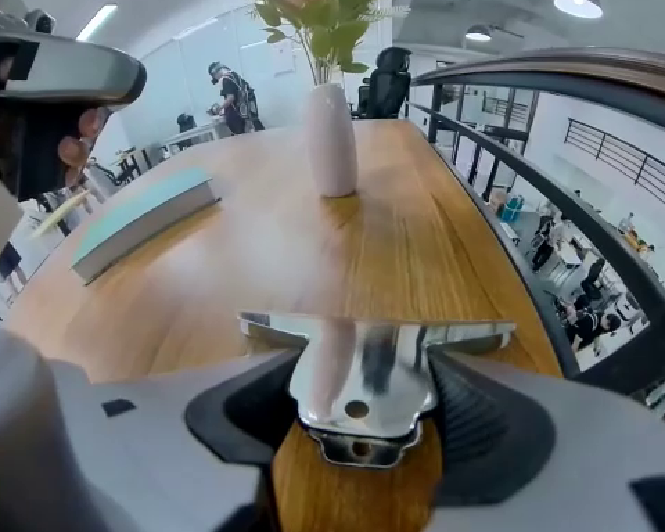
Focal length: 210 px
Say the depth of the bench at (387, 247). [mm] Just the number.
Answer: 176
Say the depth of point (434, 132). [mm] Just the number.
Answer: 978
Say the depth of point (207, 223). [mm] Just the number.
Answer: 251
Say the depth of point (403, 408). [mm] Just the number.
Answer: 68
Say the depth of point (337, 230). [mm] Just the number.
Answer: 202
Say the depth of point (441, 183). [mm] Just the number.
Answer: 247
